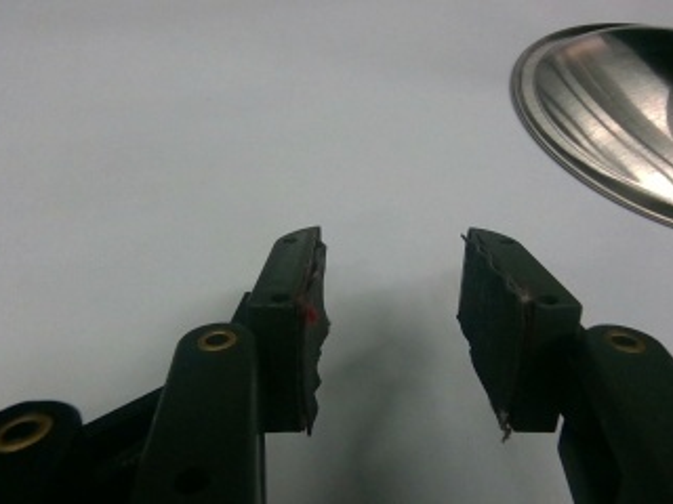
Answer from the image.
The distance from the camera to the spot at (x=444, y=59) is 21.2cm.
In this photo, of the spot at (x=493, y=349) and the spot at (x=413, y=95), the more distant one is the spot at (x=413, y=95).
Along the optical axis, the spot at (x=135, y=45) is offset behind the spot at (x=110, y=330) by 9.1cm.
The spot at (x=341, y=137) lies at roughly 17.6cm from the camera.
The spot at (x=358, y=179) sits 16.2cm from the camera.
